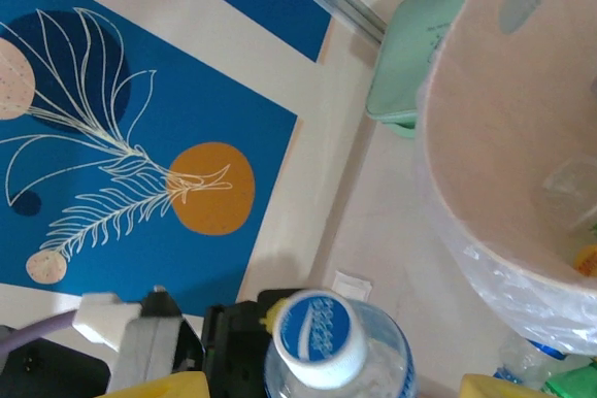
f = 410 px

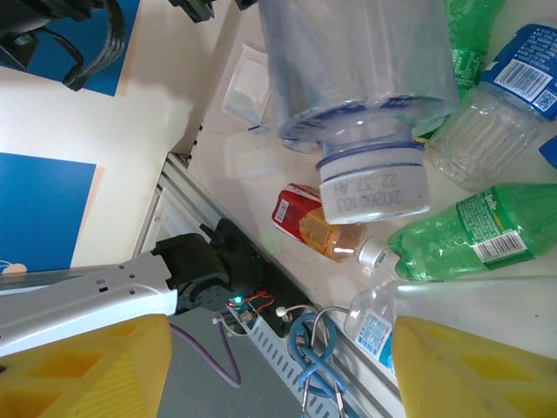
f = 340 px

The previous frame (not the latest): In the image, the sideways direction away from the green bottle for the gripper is left.
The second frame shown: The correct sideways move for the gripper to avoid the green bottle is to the left.
